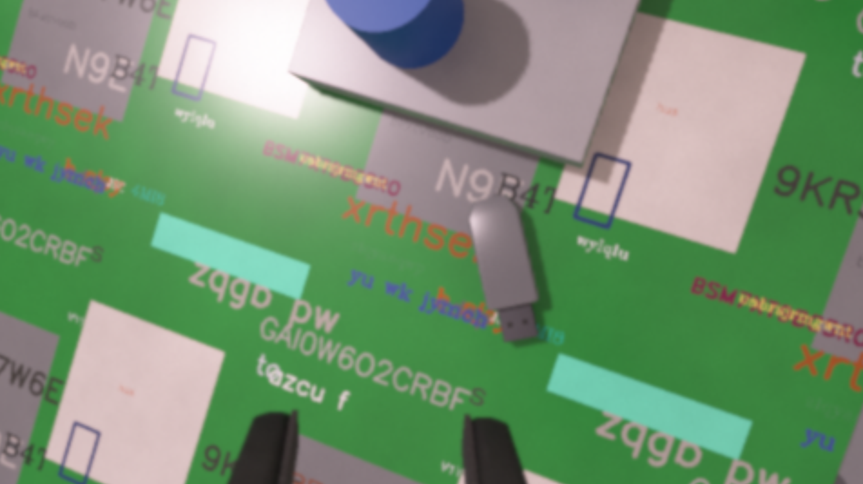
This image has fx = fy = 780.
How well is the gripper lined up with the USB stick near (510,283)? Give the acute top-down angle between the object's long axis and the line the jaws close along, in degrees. About 76°
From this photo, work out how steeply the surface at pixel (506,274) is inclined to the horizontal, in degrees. About 0°
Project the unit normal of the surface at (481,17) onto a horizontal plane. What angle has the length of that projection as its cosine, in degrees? About 90°
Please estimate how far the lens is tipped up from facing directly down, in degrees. About 11°
